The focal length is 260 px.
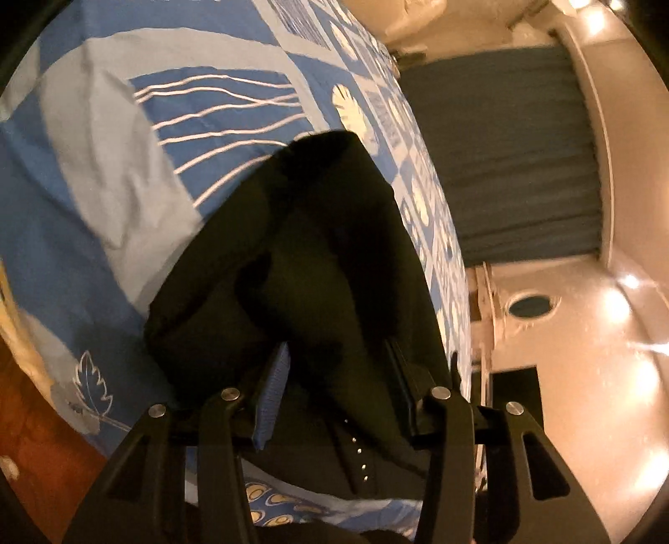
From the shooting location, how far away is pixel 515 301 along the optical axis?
8.977ft

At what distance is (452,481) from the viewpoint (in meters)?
0.039

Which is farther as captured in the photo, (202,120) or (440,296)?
(440,296)

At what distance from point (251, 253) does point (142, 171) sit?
0.206 ft

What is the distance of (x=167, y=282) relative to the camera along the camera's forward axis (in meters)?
0.079

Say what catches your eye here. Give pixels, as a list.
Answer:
- black pants [330,268]
- blue patterned bedspread [105,176]
- oval mirror [531,306]
- dark TV screen [514,398]

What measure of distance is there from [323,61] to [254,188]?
28.3cm

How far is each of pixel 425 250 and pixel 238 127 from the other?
464 millimetres

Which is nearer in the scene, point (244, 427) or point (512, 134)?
point (244, 427)

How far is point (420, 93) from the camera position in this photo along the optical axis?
2.119 meters

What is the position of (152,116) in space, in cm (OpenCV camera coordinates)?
(-7.5, -6.7, 6.9)

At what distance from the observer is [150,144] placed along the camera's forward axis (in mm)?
70

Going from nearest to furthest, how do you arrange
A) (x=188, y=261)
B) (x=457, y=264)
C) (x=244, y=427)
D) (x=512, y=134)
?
(x=244, y=427), (x=188, y=261), (x=457, y=264), (x=512, y=134)

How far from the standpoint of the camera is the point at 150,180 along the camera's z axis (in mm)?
72

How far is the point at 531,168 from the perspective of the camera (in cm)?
214.3

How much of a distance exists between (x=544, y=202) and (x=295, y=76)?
3494 millimetres

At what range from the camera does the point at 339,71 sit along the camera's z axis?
0.302 m

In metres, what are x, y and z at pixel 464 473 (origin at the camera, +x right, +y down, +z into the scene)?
(0.030, 0.044, 0.040)
